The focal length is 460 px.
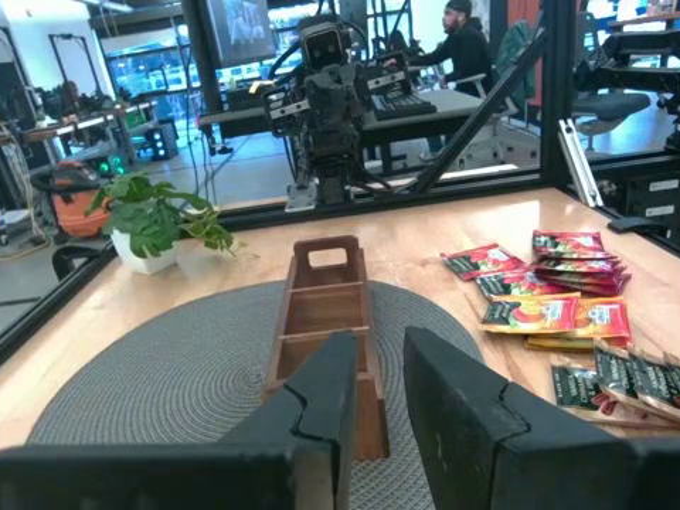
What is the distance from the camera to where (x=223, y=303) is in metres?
0.52

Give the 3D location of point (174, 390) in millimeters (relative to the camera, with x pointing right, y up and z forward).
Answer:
(-142, -116, 389)

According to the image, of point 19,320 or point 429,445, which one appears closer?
point 429,445

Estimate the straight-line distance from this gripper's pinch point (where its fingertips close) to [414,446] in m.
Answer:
0.22

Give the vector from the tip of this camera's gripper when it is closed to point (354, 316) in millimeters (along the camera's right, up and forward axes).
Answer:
(5, -35, 302)

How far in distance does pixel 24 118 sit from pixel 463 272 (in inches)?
142.82

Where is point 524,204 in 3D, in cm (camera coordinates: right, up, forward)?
(26.8, 7.3, 67.0)

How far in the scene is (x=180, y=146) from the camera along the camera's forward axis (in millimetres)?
3968

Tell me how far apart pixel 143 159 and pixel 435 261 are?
12.473 feet

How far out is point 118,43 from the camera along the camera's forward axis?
3.91 m

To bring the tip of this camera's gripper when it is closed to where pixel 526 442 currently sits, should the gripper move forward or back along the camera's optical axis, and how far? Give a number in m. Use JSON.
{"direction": "back", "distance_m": 0.053}

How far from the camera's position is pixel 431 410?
0.279 ft

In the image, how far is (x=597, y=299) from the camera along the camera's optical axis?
1.292ft

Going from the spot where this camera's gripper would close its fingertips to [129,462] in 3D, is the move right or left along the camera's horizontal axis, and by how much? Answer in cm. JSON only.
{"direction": "left", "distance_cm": 2.5}

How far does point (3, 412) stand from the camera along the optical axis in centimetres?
39.5

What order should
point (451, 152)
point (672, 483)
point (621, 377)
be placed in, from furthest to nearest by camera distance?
1. point (451, 152)
2. point (621, 377)
3. point (672, 483)

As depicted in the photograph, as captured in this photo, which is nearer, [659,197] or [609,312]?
[609,312]

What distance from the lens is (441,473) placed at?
81 mm

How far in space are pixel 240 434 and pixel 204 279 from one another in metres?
0.56

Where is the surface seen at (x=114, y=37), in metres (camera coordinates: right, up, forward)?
(-1.934, 1.861, 3.885)

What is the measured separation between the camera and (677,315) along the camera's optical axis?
15.16 inches

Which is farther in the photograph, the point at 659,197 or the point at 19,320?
the point at 659,197

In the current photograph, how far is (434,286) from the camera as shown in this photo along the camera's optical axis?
19.23 inches

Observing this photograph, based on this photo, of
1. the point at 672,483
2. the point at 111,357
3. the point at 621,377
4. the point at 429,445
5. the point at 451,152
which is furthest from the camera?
the point at 451,152

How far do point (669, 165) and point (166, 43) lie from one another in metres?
4.21

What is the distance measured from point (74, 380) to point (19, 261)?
130.86 inches

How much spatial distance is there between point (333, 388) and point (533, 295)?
39.9cm
